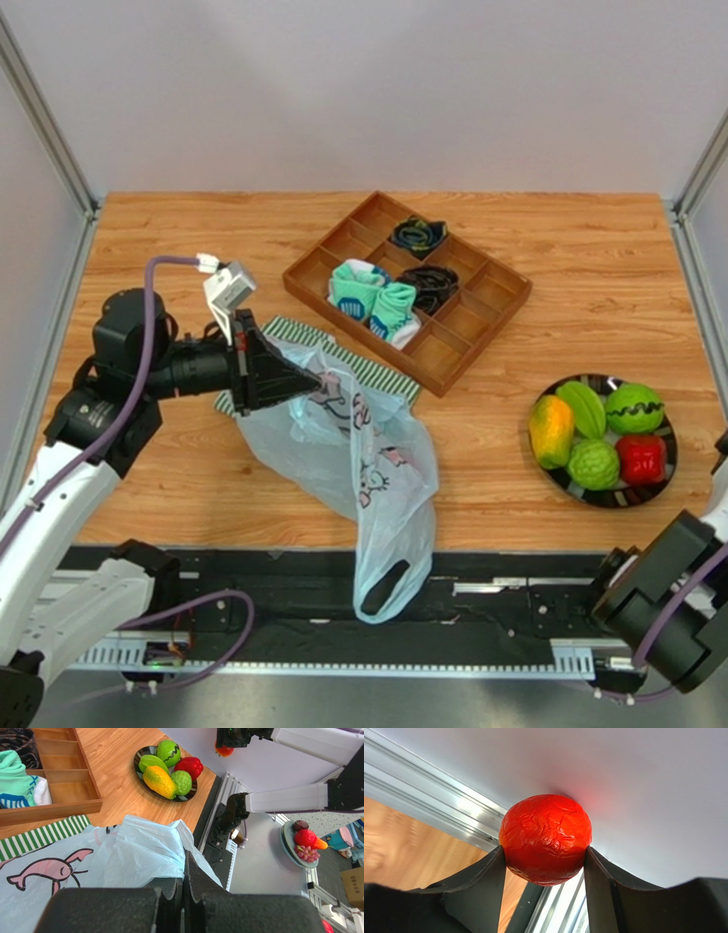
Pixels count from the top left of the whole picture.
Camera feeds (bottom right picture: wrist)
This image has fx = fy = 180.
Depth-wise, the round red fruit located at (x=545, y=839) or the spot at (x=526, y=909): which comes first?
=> the round red fruit located at (x=545, y=839)
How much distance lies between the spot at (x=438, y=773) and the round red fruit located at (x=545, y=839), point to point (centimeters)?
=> 20.5cm
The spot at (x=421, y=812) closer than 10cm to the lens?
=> no
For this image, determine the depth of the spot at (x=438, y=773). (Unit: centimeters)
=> 24.5cm
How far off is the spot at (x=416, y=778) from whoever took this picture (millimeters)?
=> 231mm
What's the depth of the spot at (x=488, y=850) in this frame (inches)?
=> 9.8in
